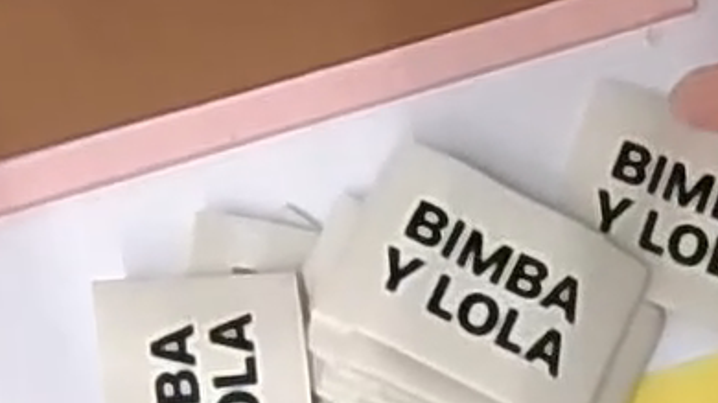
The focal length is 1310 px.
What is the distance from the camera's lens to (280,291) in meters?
0.261

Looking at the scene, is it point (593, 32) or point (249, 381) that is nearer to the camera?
point (249, 381)

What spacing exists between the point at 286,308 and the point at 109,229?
4.2 cm

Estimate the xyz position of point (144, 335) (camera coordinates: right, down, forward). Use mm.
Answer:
(-42, 26, 252)

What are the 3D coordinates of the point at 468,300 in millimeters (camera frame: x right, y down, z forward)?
(21, 19, 255)

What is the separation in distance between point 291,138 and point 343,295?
0.127 feet

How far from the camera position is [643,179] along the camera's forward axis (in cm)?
27.2

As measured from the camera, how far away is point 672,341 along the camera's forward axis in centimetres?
26.9

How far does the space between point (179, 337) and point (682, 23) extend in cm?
12.4

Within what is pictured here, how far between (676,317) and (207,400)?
0.319ft

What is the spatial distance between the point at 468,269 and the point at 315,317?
0.032m

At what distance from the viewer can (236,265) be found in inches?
10.39

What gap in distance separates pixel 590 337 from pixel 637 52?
2.52 inches

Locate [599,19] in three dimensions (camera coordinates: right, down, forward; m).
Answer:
(0.051, -0.038, 0.281)

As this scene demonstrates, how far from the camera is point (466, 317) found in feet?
0.832

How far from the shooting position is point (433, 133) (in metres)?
0.276

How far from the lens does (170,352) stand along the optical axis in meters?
0.252

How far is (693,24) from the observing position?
0.920ft

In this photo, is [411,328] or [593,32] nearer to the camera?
[411,328]

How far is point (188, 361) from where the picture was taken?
0.252m
